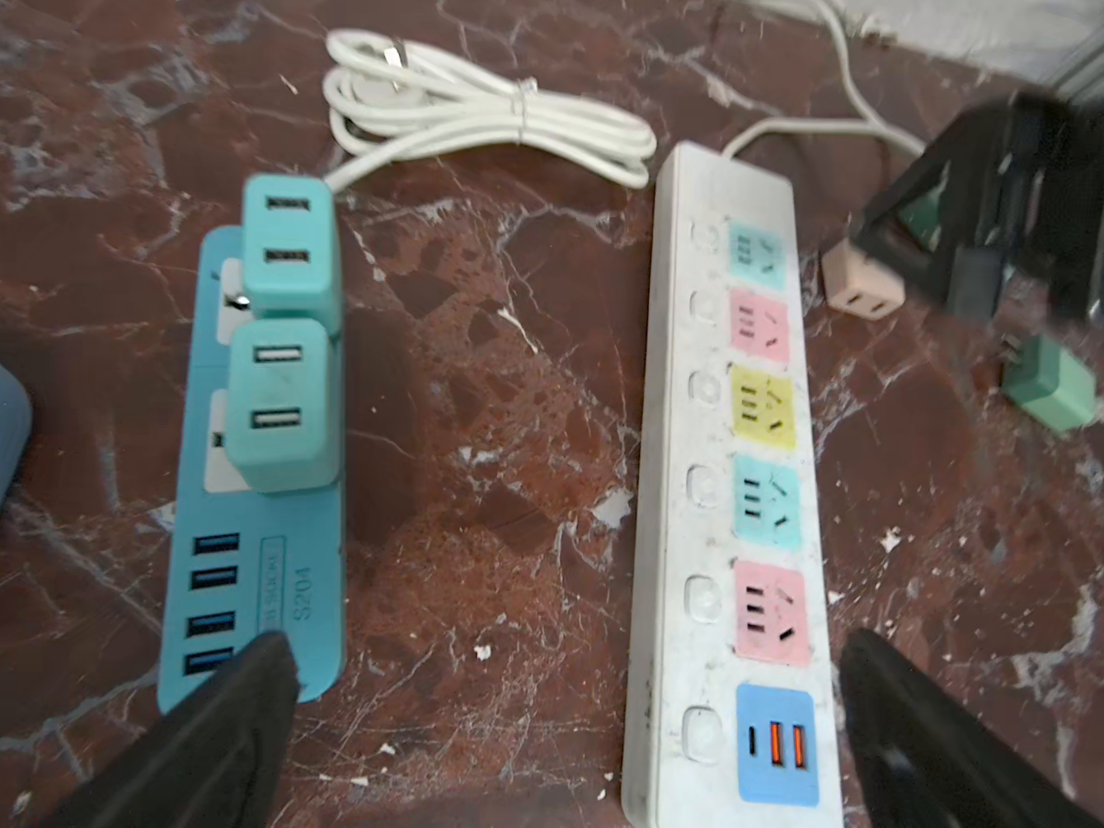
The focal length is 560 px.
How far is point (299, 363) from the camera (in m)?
0.161
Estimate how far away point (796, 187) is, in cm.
38.6
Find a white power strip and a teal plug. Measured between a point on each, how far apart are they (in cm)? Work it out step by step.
White power strip: at (732, 742), depth ≈ 20.6 cm
Teal plug: at (1051, 384), depth ≈ 34.7 cm
Offset in the image plane ≈ 26.8 cm
Depth offset = 34.7 − 20.6 = 14.1 cm
Total distance = √(offset in the image plane² + depth offset²) = √(26.8² + 14.1²) = 30.3 cm
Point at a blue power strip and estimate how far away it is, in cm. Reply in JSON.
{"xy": [260, 546], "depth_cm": 17.9}
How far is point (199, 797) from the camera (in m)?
0.072
